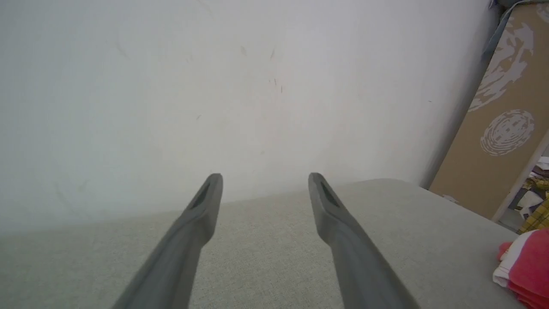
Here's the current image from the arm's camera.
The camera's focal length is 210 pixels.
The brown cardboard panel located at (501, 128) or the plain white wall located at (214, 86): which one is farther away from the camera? The brown cardboard panel
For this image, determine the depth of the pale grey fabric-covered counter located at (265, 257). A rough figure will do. 0.27 meters
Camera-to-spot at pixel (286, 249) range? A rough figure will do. 0.28 meters
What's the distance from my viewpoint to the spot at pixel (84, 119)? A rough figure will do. 0.33 meters
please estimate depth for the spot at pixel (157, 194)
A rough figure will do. 0.43 meters
